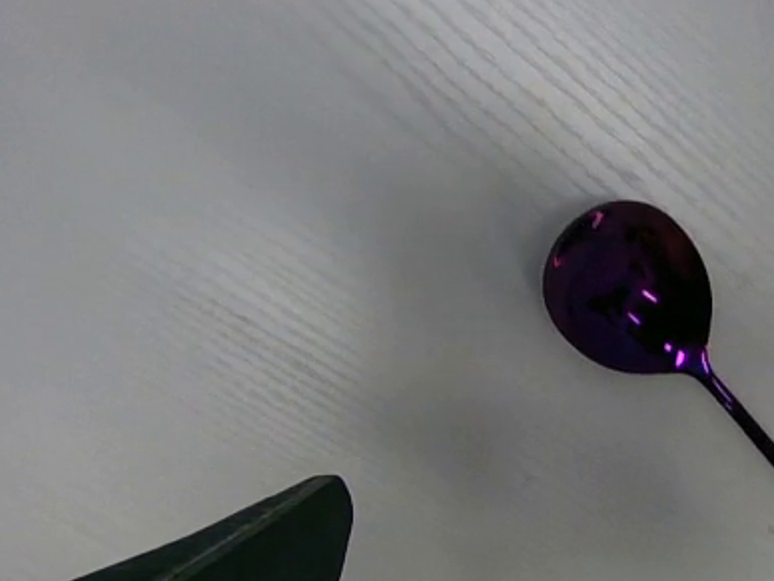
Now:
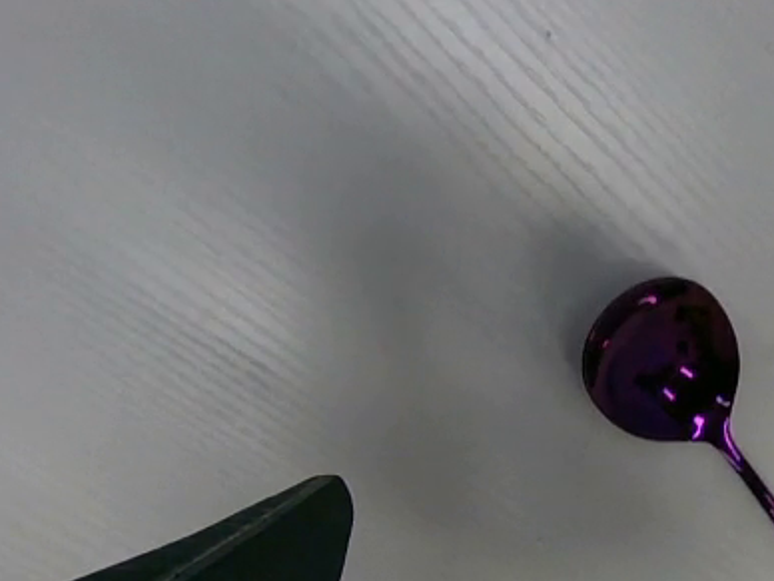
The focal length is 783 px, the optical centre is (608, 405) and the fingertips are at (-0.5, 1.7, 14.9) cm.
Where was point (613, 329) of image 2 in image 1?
[561, 254]
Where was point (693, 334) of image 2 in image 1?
[645, 254]
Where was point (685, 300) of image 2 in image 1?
[631, 219]
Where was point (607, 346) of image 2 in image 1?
[560, 273]
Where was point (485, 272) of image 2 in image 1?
[448, 214]
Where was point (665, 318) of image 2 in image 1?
[614, 239]
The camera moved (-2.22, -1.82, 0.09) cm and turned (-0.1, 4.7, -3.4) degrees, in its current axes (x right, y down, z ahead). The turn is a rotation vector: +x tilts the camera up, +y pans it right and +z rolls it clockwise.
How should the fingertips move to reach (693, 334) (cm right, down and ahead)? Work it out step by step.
Same point in image 1: (645, 254)
Lens distortion: small
Corrected for the turn = (645, 254) rotated by (0.1, -4.7, 3.4) degrees = (590, 253)
Parallax in x = 590 - 693 = -103 px
Pixels from centre = 590 - 608 = -18 px
Depth = (focal length * move right - pixels from centre * move ahead) / parallax = (783 * (-2.22) - (-18) * 0.09) / (-103) = (-1738.26 - (-1.62)) / (-103) = -1736.64 / (-103) = 16.9 cm
Right of the camera = (x - centre x) * depth / focal length = (693 - 608) * 16.9 / 783 = 1.8 cm
Down from the camera = (y - centre y) * depth / focal length = (334 - 405) * 16.9 / 783 = -1.5 cm
Offset = (right, down, depth) - fingertips = (1.8, -1.5, 16.9) - (-0.5, 1.7, 14.9) = (2.3, -3.2, 2.0) cm
Between the fingers? no
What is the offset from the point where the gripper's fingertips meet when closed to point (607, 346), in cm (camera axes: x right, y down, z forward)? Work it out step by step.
Same point in image 1: (560, 273)
Lens distortion: small
Corrected for the turn = (560, 273) rotated by (0.1, -4.7, 3.4) degrees = (503, 266)
Parallax in x = 503 - 607 = -104 px
Pixels from centre = 503 - 608 = -105 px
Depth = (focal length * move right - pixels from centre * move ahead) / parallax = (783 * (-2.22) - (-105) * 0.09) / (-104) = (-1738.26 - (-9.45)) / (-104) = -1728.81 / (-104) = 16.6 cm
Right of the camera = (x - centre x) * depth / focal length = (607 - 608) * 16.6 / 783 = 0.0 cm
Down from the camera = (y - centre y) * depth / focal length = (346 - 405) * 16.6 / 783 = -1.3 cm
Offset = (right, down, depth) - fingertips = (0.0, -1.3, 16.6) - (-0.5, 1.7, 14.9) = (0.5, -3.0, 1.7) cm
Between the fingers? no
